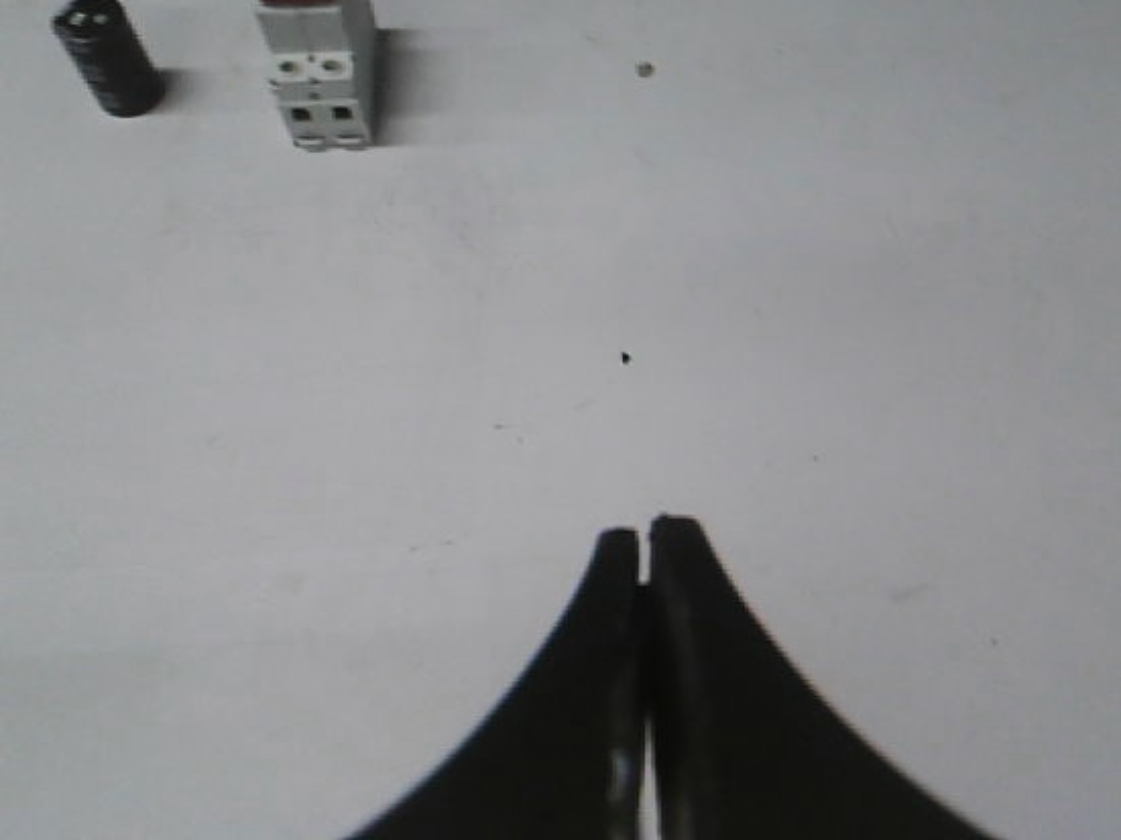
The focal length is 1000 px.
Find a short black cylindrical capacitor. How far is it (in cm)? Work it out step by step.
Position in the image: (92, 27)
Opposite edges: (82, 73), (138, 39)
Size in pixels = sqrt((138 - 82)**2 + (73 - 39)**2) = 66 px
True size ~ 2.8 cm
Depth = focal length * true size / size in pixels = 1000 * 2.8 / 66 = 42.4 cm
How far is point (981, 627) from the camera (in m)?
0.351
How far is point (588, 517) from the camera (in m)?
0.369
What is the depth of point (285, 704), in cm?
32.9
